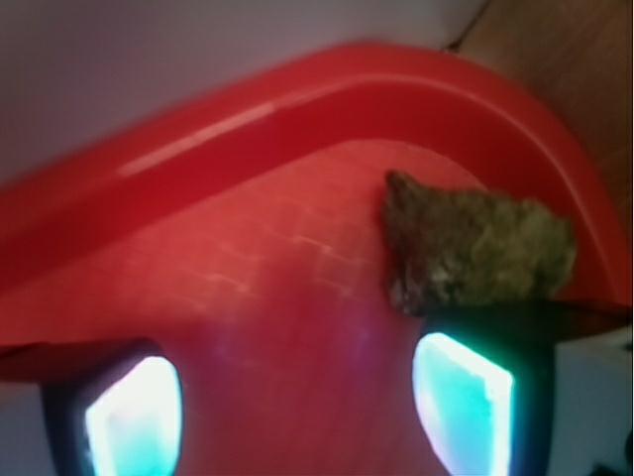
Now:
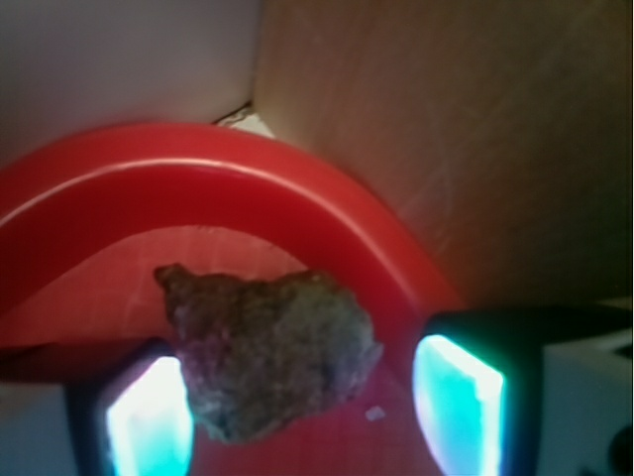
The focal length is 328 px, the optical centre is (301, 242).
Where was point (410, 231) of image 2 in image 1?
[603, 186]
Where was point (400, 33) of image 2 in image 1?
out of view
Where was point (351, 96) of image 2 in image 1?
[585, 60]
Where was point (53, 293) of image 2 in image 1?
[291, 178]
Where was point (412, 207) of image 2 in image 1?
[613, 165]
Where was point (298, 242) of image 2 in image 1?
[496, 177]
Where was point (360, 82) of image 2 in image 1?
[599, 51]
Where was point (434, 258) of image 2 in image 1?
[618, 213]
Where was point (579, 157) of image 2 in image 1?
out of view
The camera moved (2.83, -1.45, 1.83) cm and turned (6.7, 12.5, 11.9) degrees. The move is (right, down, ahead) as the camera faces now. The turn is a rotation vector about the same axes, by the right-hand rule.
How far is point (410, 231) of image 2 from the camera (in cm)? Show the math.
Match in image 1: (603, 186)
Lens distortion: too large to triangulate
Estimated depth ≈ 6.7 cm
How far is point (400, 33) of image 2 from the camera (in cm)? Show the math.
Match in image 1: out of view, so can't triangulate
Estimated depth ≈ 4.5 cm
